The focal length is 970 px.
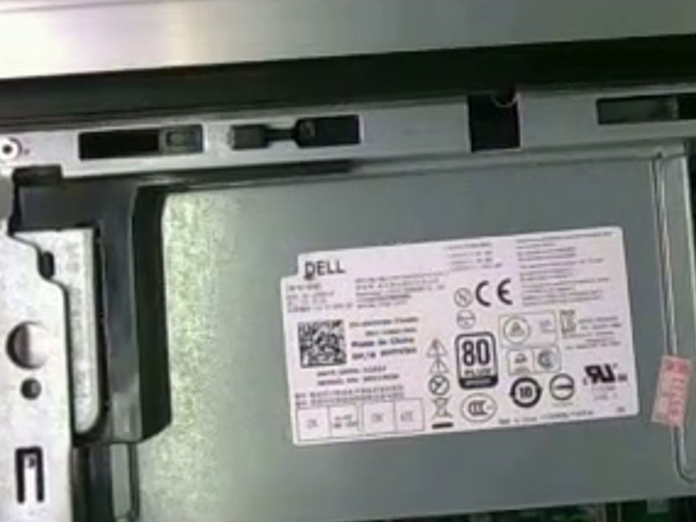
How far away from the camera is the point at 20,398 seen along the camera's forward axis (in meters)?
0.208

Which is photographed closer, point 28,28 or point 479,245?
point 479,245

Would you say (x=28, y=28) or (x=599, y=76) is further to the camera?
(x=28, y=28)

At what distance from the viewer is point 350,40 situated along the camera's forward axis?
0.378 meters

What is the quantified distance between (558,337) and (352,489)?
5.7 centimetres

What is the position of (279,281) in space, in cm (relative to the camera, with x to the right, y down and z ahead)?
(-1.5, 0.4, 21.9)

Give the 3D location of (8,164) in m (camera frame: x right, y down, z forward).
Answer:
(-0.072, -0.021, 0.213)

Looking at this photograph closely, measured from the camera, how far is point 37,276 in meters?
0.208

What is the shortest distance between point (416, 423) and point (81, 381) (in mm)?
72

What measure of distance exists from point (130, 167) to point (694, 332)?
130 mm

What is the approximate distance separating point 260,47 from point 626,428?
0.228m

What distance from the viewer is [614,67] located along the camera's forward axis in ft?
0.669

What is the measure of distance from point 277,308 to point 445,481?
0.054 metres

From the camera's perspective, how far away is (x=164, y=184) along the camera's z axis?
0.216 m

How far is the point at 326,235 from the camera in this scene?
0.218m

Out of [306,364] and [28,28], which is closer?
[306,364]

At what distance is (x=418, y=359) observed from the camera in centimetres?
21.7

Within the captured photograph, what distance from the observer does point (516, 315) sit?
21.5 cm

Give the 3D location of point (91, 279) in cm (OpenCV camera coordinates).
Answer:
(-5.3, 0.4, 20.9)

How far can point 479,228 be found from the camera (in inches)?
8.49

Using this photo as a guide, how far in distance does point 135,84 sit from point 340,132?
46 mm
